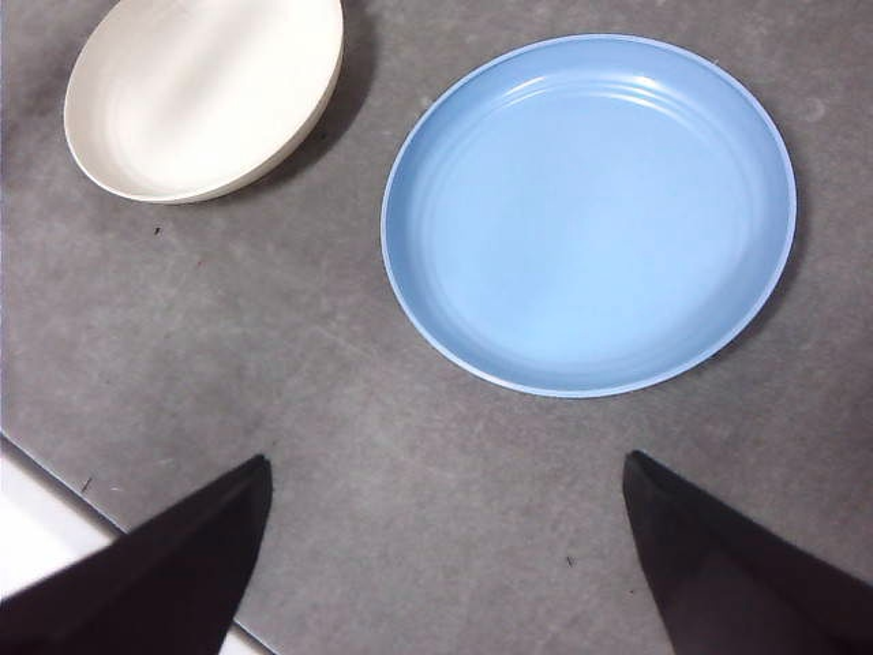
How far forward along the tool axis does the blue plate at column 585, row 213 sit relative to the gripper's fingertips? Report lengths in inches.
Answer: About 8.6 in.
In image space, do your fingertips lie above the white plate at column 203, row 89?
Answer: No.
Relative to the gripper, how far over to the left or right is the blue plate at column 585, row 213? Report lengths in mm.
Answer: 73 mm to the right to line up with the blue plate at column 585, row 213.
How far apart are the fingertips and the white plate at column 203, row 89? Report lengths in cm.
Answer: Close to 38.6 cm.
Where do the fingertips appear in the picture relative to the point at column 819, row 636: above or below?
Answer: In the picture, the fingertips are above the point at column 819, row 636.
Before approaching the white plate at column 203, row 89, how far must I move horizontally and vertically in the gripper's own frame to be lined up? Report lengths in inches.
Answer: The in-plane displacement from the gripper axis to the white plate at column 203, row 89 amounts to 6.5 in to the left and 2.7 in up.
